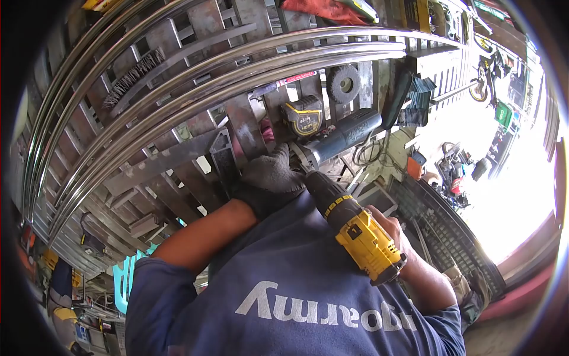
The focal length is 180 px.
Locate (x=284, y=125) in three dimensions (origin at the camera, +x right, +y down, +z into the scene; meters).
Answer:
(-0.010, -0.117, 0.368)

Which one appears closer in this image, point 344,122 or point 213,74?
point 213,74

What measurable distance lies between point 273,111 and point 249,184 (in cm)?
14.9

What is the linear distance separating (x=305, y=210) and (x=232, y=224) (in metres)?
0.123

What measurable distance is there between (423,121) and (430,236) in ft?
7.643

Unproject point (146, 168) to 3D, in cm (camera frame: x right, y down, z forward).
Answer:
(-27.4, -2.7, 27.3)

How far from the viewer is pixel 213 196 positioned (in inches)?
15.87

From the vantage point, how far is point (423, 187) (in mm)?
1854

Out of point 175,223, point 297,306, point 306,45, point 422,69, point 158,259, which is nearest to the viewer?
point 297,306

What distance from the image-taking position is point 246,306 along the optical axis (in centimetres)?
15.2

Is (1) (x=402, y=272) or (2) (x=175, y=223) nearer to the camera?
(1) (x=402, y=272)

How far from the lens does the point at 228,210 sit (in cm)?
30.0

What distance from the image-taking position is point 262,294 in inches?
6.57

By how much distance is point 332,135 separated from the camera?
14.60 inches

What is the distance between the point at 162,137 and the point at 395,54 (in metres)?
0.547

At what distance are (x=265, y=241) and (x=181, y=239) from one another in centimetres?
14.1

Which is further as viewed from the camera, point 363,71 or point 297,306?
point 363,71

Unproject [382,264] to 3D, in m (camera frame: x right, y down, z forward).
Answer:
(0.106, 0.094, 0.174)

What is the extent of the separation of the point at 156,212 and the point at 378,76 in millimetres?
655

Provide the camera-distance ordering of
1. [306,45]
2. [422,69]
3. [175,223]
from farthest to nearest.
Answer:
[422,69], [175,223], [306,45]

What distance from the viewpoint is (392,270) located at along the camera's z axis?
0.165 metres

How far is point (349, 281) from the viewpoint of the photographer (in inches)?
8.54

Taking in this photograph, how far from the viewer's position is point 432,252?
1.774m
